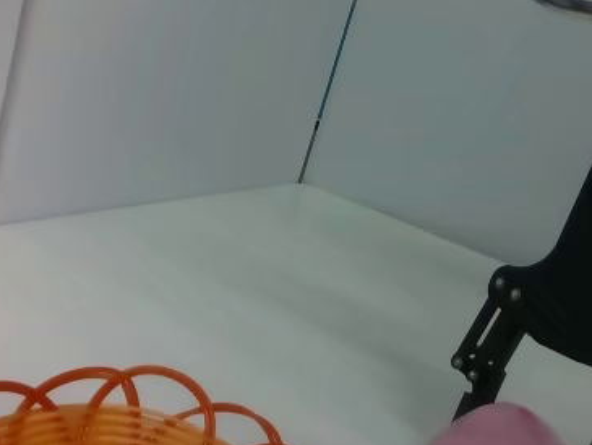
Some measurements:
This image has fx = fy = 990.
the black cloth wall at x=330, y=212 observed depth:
Not in frame.
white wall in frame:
Yes.
